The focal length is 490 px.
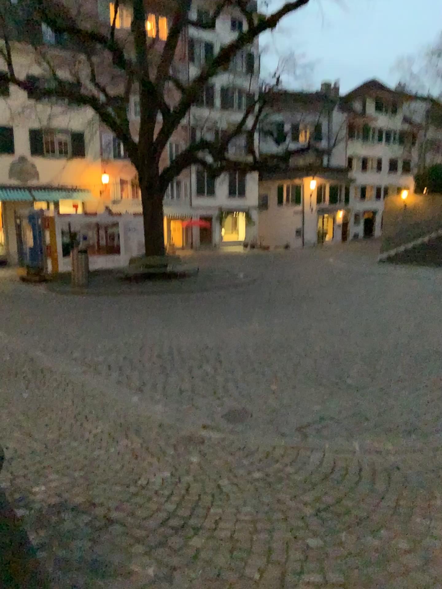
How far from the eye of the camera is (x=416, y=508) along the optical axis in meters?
2.80

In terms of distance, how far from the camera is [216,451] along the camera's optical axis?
12.0ft

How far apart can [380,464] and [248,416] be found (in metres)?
1.32

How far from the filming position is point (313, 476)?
323 cm

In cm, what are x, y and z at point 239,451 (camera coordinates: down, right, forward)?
(123, 15, 366)

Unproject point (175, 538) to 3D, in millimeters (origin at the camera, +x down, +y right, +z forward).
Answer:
(1254, -226, 2432)

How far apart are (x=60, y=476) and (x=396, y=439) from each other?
2514 mm

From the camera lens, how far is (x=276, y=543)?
2.42m

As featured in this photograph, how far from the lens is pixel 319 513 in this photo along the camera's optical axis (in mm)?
2742

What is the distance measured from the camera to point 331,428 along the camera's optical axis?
13.4ft

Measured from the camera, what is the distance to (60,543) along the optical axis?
2.33m

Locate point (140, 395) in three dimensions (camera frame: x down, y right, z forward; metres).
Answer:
(1.10, -0.82, 4.98)

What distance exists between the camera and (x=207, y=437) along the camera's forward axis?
3.94 metres

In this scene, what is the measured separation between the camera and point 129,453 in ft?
11.7
